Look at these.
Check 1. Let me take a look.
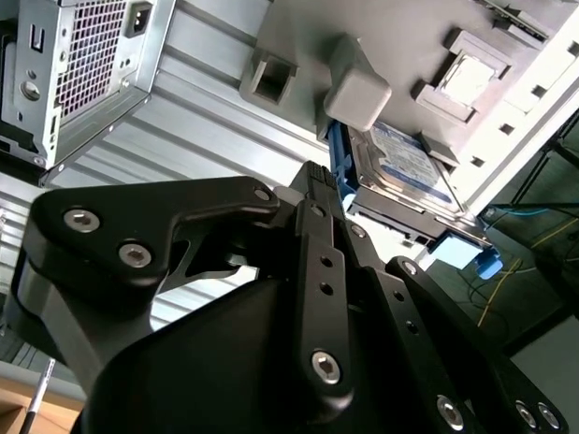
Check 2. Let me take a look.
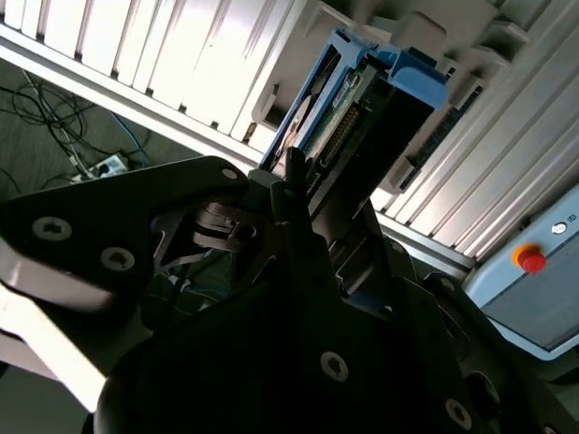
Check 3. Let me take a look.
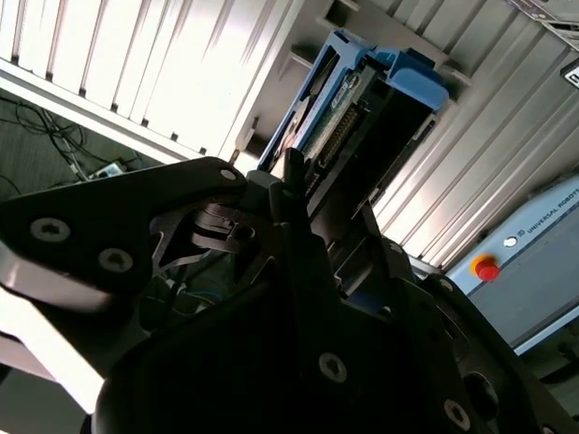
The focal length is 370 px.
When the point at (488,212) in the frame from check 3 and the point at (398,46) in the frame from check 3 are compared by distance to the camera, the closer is the point at (398,46) in the frame from check 3.
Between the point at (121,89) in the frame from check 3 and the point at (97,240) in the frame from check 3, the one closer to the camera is the point at (97,240) in the frame from check 3.
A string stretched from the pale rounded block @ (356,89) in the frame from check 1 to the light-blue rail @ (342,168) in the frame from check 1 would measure six centimetres.
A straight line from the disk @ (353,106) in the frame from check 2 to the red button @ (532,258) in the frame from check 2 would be forty-four centimetres long.
